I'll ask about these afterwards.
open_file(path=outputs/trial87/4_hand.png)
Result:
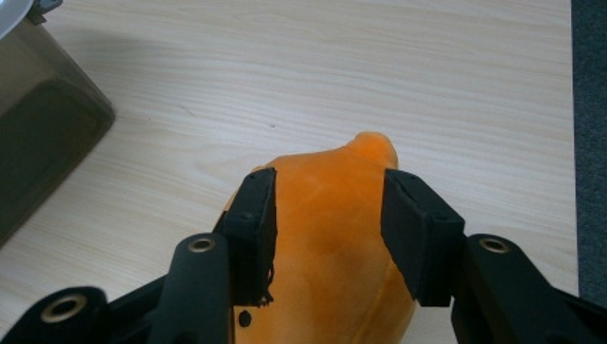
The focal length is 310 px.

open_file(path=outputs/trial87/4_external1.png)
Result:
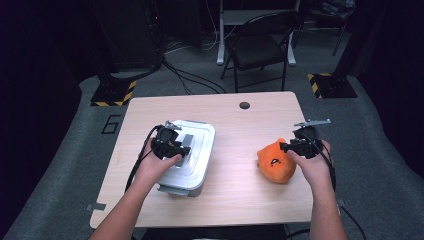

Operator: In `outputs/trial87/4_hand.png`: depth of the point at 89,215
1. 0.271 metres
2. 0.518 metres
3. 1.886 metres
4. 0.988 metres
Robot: 1.
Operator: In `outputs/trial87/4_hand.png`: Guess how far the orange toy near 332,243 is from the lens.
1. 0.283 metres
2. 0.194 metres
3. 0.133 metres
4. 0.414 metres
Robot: 3.
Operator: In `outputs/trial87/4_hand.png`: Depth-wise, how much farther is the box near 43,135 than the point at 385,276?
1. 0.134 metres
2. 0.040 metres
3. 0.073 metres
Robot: 1.
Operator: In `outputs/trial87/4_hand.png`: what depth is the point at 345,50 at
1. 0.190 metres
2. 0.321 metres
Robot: 2.
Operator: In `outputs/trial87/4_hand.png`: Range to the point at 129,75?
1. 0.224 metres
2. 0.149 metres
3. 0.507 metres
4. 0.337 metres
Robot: 4.
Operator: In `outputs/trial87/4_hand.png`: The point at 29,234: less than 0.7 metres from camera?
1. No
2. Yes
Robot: 2.
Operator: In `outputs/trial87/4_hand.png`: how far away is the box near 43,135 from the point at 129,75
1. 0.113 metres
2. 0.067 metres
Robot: 1.
